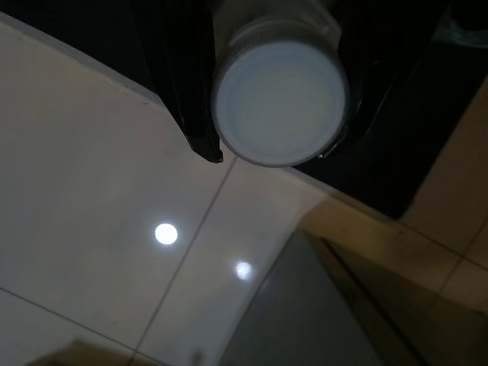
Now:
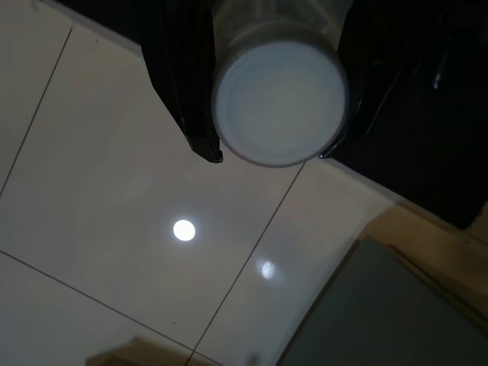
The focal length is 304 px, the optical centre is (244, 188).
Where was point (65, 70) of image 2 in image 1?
out of view
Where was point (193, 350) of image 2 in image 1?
[135, 350]
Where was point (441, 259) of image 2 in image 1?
[377, 250]
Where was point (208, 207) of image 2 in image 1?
[142, 205]
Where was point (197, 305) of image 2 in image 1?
[136, 304]
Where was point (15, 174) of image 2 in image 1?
out of view
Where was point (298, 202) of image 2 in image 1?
[231, 197]
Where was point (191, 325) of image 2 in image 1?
[132, 325]
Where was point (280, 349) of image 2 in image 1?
[224, 345]
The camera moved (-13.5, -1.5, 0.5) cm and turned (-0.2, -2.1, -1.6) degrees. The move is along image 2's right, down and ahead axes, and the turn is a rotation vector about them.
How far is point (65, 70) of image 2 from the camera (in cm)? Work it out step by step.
Same point in image 1: out of view, so can't triangulate
Depth ≈ 68.5 cm
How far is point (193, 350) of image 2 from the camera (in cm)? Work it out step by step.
Same point in image 1: (135, 350)
Lens distortion: small
With the camera's turn undone = (135, 350) rotated by (0.2, 2.1, 1.6) degrees = (143, 344)
Parallax in x = 143 - 193 = -50 px
Pixels from centre = 143 - 244 = -101 px
Depth = (focal length * move right - pixels from centre * move ahead) / parallax = (304 * (-13.5) - (-101) * 0.5) / (-50) = (-4104 - (-50.5)) / (-50) = -4053.5 / (-50) = 81.1 cm
